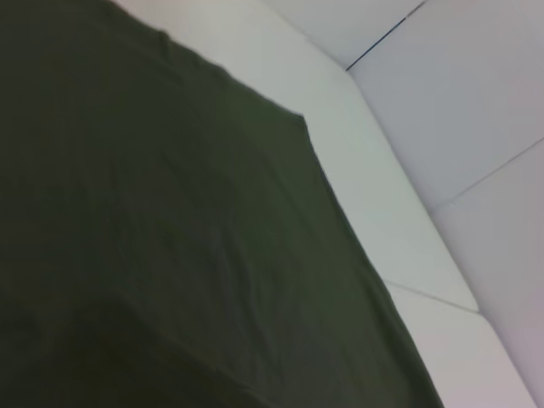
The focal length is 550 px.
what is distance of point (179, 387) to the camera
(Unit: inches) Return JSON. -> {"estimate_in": 12.5}
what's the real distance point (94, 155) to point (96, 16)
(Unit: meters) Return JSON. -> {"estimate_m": 0.184}
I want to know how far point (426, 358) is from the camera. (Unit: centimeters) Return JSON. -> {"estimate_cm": 61.0}
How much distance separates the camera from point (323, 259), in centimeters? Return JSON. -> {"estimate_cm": 56.1}
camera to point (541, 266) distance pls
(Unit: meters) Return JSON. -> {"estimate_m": 0.840}
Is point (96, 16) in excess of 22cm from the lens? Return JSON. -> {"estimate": true}
